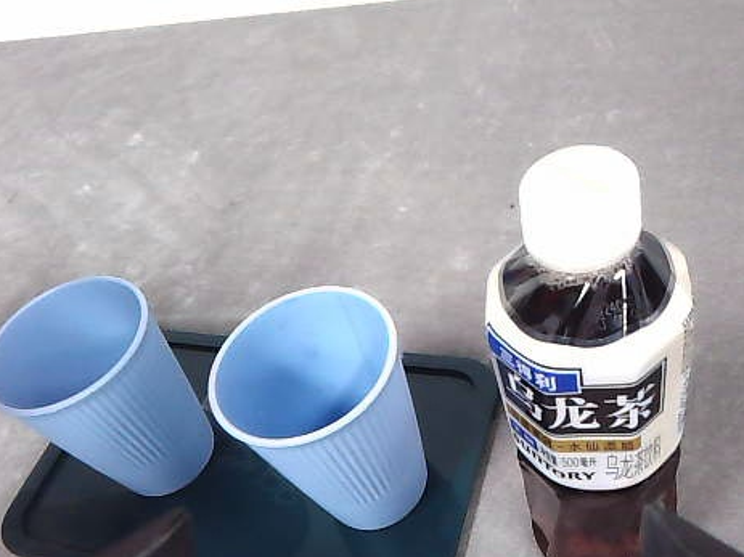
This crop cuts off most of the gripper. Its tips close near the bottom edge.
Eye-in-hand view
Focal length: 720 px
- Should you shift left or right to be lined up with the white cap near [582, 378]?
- To bring the tool in line with the white cap near [582, 378], nudge it right.
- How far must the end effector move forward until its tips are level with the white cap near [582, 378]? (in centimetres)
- In the pointing direction, the distance still to close between the jaws and the white cap near [582, 378] is 8.1 centimetres.
